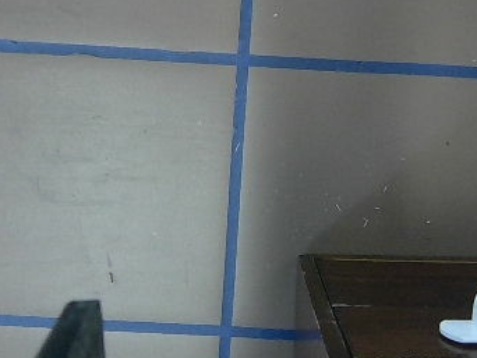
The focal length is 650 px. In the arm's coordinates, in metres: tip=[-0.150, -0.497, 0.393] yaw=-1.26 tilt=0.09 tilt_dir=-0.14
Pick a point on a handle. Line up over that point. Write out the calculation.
Handle: at (473, 330)
Going straight down, the gripper lands at: (258, 133)
Error right in the picture ≈ 0.129 m
Error up in the picture ≈ -0.109 m
Picture right, in the arm's axes = (cos(yaw), sin(yaw)) = (cos(-1.26), sin(-1.26)) = (0.306, -0.952)
Picture up, in the arm's axes = (-sin(yaw), cos(yaw)) = (0.952, 0.306)
Move = error right * picture right + error up * picture up = 0.129 * (0.306, -0.952) + (-0.109) * (0.952, 0.306) = (-0.064, -0.156) m
New position = tip + move = (-0.150, -0.497) + (-0.064, -0.156) = (-0.214, -0.653) m
Distance to move = sqrt((-0.064)^2 + (-0.156)^2) = 0.169 m
Lined up already (within 0.02 m)? 0.169 >= 0.02, so no
